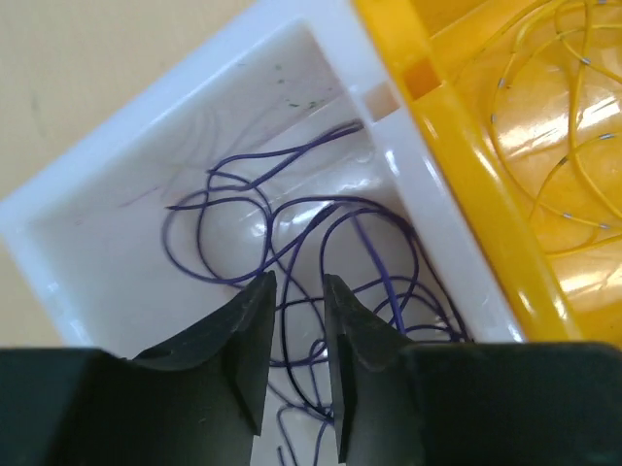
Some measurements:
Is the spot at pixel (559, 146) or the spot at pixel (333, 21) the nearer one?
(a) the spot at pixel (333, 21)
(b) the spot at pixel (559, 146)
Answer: a
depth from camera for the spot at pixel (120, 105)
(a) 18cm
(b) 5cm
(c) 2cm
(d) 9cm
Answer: a
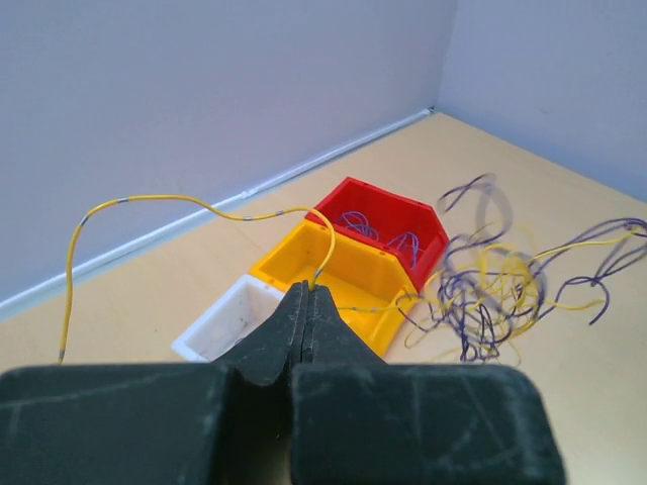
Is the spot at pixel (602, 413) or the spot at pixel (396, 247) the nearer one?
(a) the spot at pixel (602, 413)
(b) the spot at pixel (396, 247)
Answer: a
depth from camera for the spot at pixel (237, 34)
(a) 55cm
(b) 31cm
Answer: a
